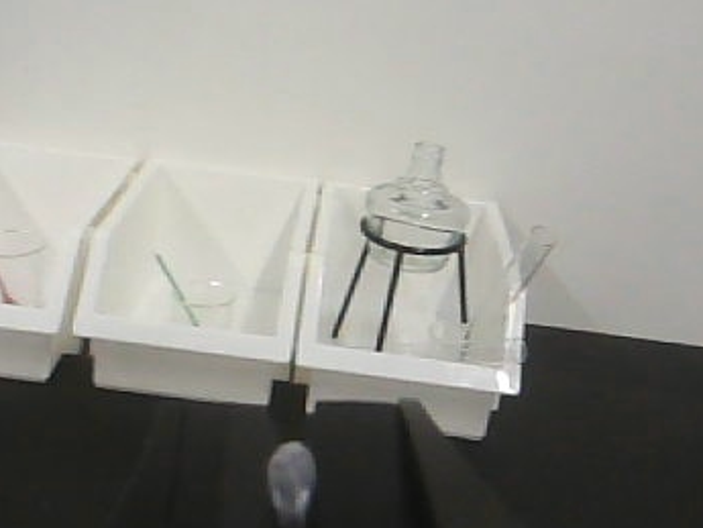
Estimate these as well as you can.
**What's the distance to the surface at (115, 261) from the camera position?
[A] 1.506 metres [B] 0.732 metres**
[B] 0.732 metres

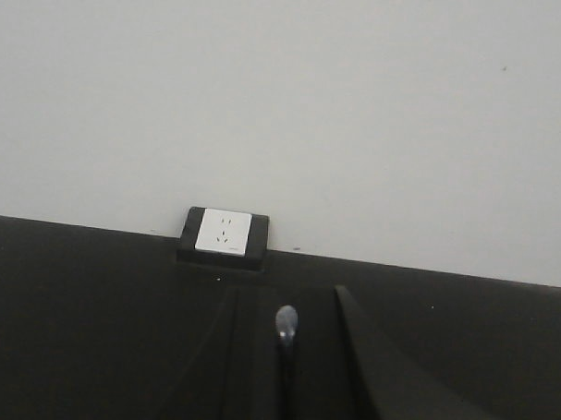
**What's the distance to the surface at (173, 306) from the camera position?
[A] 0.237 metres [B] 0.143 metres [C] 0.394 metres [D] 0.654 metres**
[D] 0.654 metres

